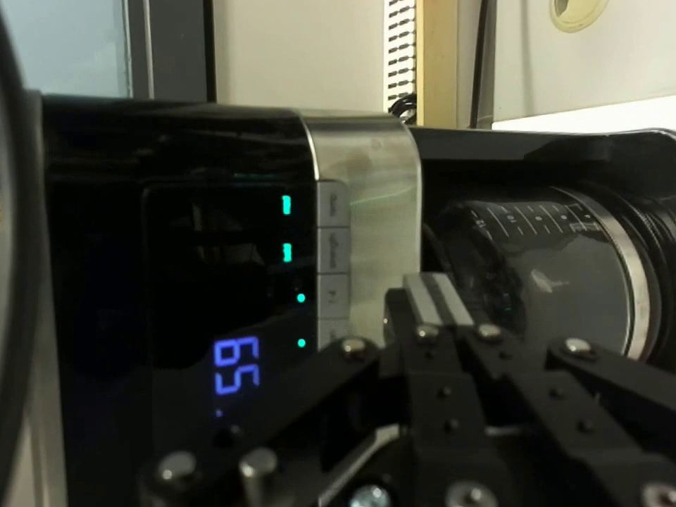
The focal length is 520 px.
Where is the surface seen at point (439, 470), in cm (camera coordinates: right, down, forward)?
(1.5, 3.2, 7.7)

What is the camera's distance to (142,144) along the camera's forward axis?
158 mm

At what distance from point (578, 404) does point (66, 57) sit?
0.539m

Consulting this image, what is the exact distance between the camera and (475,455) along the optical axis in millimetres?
80

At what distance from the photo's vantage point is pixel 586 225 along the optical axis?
285 millimetres

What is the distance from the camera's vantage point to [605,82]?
1.670ft

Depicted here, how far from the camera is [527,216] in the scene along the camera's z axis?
0.924ft

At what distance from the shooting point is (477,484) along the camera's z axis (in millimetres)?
73

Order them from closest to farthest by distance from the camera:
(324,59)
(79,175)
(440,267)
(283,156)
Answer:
1. (79,175)
2. (283,156)
3. (440,267)
4. (324,59)

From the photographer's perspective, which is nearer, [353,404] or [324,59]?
[353,404]

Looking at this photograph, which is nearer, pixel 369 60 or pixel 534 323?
pixel 534 323

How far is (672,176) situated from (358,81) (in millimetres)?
387

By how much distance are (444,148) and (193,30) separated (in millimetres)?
353

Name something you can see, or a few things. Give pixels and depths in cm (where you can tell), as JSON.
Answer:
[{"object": "coffee maker", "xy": [101, 281], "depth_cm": 15.1}, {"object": "glass carafe", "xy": [557, 281]}]

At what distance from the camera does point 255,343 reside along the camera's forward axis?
17.3 centimetres

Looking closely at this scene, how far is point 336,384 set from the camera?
0.346ft

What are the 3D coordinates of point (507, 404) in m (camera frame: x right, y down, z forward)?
(0.036, 0.032, 0.109)

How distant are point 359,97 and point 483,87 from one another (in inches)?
6.08
